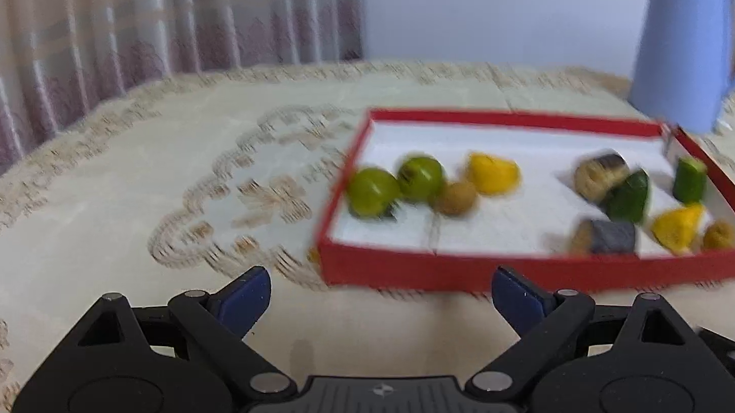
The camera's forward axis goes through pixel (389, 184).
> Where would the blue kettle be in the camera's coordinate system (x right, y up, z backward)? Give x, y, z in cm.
(40.4, 17.7, -35.3)
